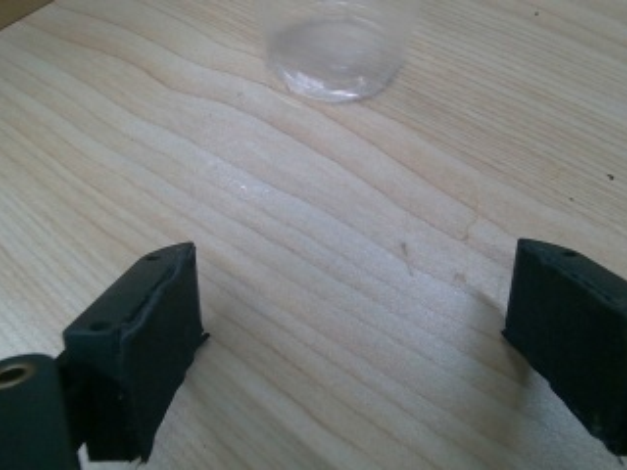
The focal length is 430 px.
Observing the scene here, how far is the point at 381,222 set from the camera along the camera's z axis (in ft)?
0.386

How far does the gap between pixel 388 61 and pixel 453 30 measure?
1.22 inches

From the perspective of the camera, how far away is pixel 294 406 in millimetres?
94

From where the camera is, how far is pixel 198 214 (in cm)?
12.0

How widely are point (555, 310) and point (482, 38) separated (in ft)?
0.396

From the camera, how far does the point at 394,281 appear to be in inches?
4.28

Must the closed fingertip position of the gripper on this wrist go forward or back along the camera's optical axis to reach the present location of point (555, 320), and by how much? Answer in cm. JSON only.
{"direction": "back", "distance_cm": 3.9}

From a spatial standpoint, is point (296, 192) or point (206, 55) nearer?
point (296, 192)

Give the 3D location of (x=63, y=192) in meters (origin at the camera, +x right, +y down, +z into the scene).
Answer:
(-0.073, -0.012, 0.124)

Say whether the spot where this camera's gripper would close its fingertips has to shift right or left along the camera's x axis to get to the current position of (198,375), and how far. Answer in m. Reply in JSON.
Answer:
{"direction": "left", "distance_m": 0.036}

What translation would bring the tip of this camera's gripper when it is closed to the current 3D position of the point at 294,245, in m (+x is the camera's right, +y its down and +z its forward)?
(-0.015, -0.004, 0.002)

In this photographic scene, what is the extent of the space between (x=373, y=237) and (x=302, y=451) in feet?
0.180

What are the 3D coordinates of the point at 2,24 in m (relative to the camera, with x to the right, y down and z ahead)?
(-0.117, -0.079, 0.160)

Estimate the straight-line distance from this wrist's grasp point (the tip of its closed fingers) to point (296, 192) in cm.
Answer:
2.6

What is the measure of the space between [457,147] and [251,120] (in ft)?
0.214

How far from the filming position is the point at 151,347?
0.065 meters

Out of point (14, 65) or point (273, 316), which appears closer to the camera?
point (273, 316)

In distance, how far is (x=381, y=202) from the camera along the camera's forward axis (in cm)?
12.1

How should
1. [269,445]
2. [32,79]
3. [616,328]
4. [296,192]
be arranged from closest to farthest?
[616,328] < [269,445] < [296,192] < [32,79]

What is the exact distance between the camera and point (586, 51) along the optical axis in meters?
0.151

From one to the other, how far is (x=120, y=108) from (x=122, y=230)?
0.048 metres

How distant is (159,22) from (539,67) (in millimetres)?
141

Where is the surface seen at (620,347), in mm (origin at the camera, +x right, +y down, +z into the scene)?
(44, 16, 61)

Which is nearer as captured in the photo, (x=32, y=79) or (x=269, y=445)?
(x=269, y=445)

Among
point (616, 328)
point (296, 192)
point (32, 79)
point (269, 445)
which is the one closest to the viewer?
point (616, 328)

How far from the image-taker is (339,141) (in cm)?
13.2

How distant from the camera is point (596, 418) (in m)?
0.065
